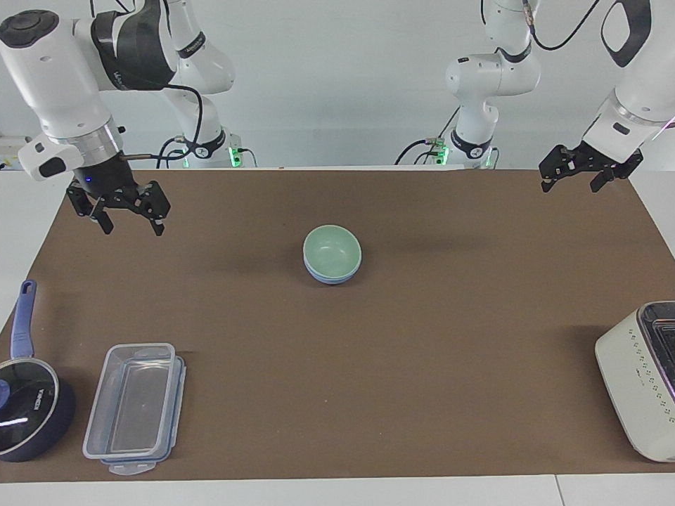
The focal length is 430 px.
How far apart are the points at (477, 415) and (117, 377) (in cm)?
72.1
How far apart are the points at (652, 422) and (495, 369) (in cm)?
27.3
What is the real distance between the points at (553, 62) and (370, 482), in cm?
167.2
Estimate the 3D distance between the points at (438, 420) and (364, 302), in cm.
29.4
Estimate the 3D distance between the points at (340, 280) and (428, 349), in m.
0.244
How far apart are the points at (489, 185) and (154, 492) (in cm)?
107.2
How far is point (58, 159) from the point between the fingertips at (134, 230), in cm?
20.0
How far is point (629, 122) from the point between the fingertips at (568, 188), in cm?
20.9
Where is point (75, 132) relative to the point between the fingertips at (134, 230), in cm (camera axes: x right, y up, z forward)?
1.4, 11.8, -19.1
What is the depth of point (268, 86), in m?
1.722
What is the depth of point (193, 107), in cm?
118.9
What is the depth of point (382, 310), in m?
0.985
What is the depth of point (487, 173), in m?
1.244
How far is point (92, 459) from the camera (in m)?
0.791
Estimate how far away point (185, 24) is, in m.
1.009
